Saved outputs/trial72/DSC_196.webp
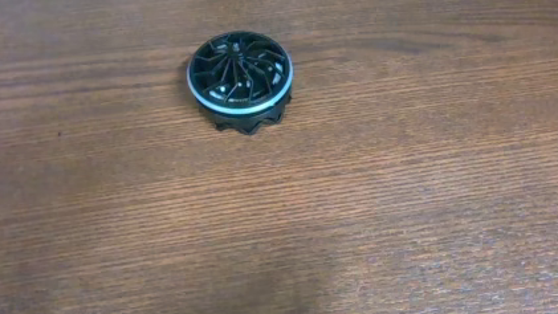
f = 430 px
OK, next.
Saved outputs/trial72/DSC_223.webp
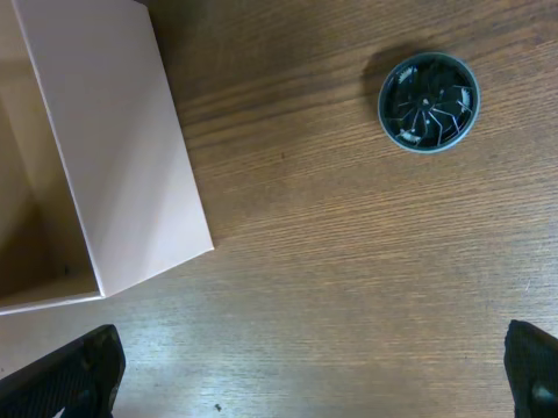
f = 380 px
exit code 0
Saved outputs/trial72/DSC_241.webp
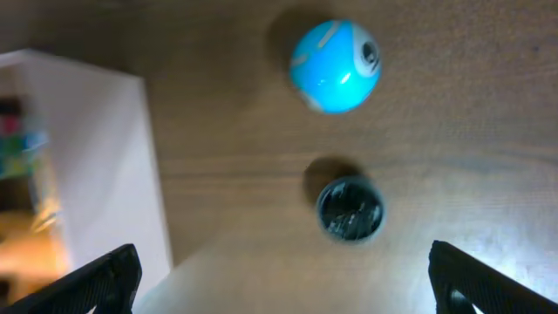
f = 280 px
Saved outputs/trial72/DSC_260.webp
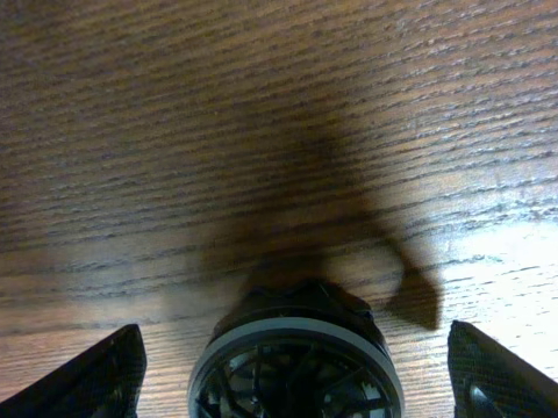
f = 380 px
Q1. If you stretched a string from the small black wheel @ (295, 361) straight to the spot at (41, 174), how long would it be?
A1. ~8.4 centimeters

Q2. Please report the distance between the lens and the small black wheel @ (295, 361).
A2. ~7.7 centimeters

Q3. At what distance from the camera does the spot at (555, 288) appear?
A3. ~9.7 centimeters

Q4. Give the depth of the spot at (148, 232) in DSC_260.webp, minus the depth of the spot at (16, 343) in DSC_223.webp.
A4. -32.2 centimeters

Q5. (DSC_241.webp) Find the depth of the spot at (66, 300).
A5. ~6.7 centimeters

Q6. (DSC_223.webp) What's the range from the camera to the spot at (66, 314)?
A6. ~38.5 centimeters

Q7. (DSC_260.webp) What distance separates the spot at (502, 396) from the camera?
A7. ~6.6 centimeters

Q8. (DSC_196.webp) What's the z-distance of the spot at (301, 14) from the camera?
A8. ~27.6 centimeters

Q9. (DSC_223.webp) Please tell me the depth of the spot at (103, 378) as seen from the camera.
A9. ~9.1 centimeters

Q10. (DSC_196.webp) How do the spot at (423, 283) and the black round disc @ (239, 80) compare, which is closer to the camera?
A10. the spot at (423, 283)

